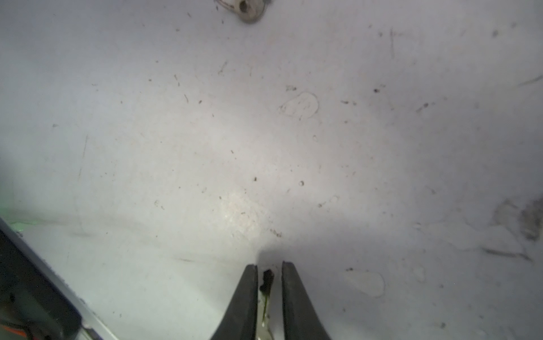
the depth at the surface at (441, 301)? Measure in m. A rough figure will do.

The surface at (441, 301) sits about 0.08 meters away.

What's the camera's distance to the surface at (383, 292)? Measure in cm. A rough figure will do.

9 centimeters.

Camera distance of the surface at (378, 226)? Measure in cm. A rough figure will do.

Maybe 9 centimeters.

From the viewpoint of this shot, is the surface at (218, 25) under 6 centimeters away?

no

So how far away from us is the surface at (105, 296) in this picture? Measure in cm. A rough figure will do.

The depth is 12 centimeters.

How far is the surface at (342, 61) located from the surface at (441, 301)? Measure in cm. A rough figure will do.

~11 centimeters

